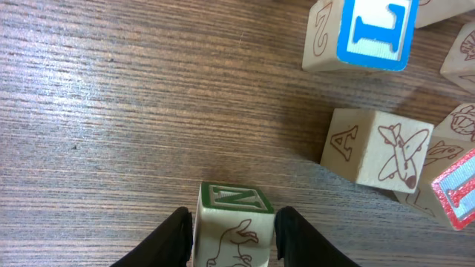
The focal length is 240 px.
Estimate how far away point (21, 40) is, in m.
0.100
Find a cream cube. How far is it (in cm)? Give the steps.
Pixel: (376, 144)
Endpoints: (366, 185), (384, 113)
Size in the image = √((384 − 366)² + (185 − 113)²) = 74 px
Real size ≈ 2.9 cm
Distance from the camera = focal length × real size / size in the image = 240 × 2.9 / 74 = 9.4 cm
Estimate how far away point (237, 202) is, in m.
0.097
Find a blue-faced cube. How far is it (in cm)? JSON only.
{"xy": [360, 30], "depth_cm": 8.7}
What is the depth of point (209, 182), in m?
0.117
